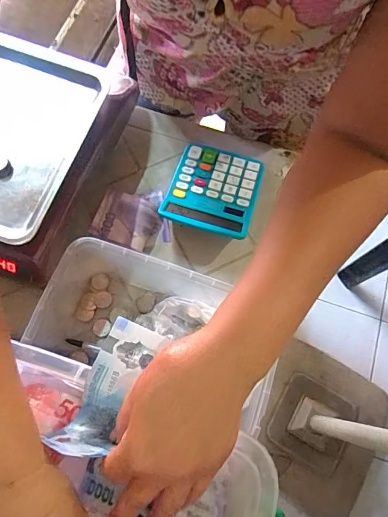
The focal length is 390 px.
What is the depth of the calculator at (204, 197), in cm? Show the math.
Edge pixels: (171, 179), (255, 203)
Physical size: about 12.0 cm
Apparent size = sqrt((255 - 171)^2 + (203 - 179)^2) = 87 px
Distance = focal length * physical size / apparent size = 390 * 12.0 / 87 = 53.8 cm
